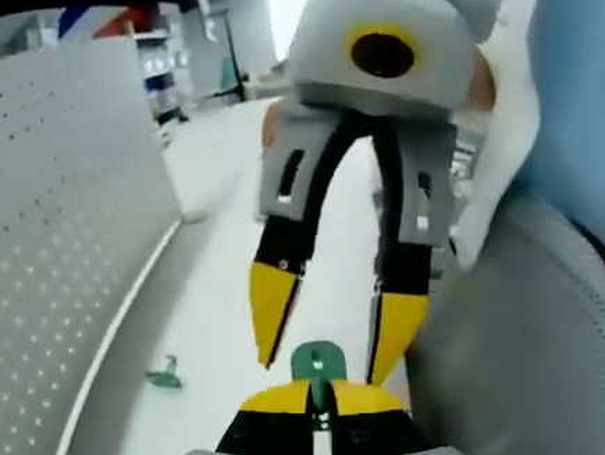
camera-to-pixel column 91, row 354 distance	27.4 cm
depth of pixel column 284, row 352	28.2 cm
the green hook assembly at column 315, row 361 camera distance	12.2 cm
